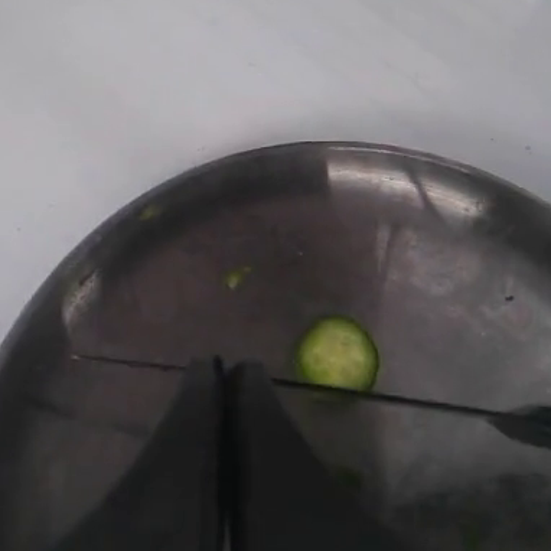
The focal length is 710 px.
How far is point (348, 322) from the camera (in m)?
0.247
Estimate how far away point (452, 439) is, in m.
0.240
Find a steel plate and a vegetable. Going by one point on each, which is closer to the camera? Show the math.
Steel plate: at (494, 306), depth ≈ 26.5 cm
Vegetable: at (336, 354), depth ≈ 23.6 cm
Depths: 23.6 < 26.5
Answer: vegetable
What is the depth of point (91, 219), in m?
0.274
